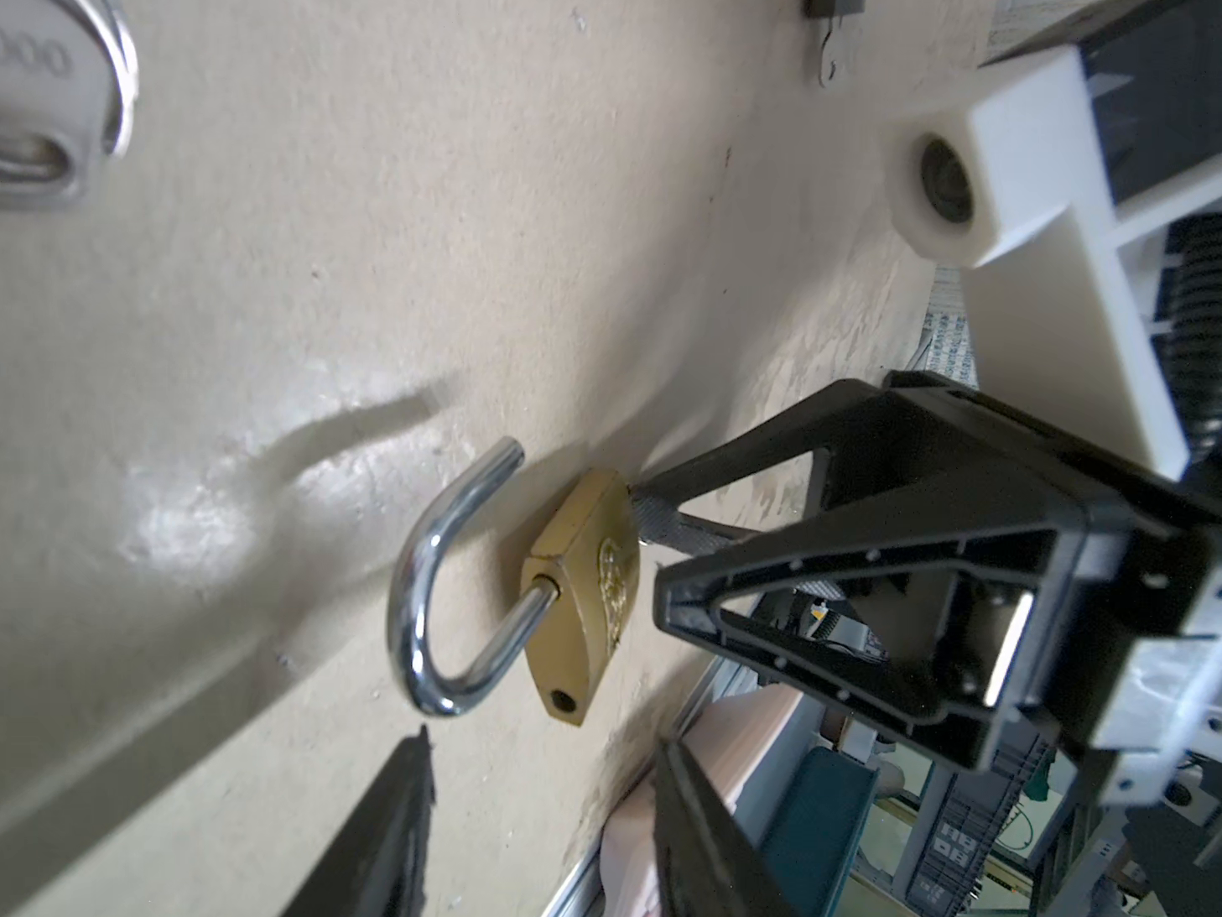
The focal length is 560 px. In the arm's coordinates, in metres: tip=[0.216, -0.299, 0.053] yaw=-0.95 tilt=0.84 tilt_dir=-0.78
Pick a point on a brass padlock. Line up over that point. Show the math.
Brass padlock: at (588, 549)
Spot straight below the gripper: (390, 658)
Gap right in the picture ≈ 0.045 m
Gap up in the picture ≈ 0.012 m
Picture right, in the arm's axes = (cos(yaw), sin(yaw)) = (cos(-0.95), sin(-0.95)) = (0.582, -0.813)
Picture up, in the arm's axes = (-sin(yaw), cos(yaw)) = (0.813, 0.582)
Move = gap right · picture right + gap up · picture up = 0.045 · (0.582, -0.813) + 0.012 · (0.813, 0.582) = (0.036, -0.030) m
Target = tip + move = (0.216, -0.299) + (0.036, -0.030) = (0.252, -0.329) m
Distance to move = √(0.036² + (-0.030)²) = 0.047 m
Lined up to begin with (within 0.02 m)? 0.047 ≥ 0.02, so no
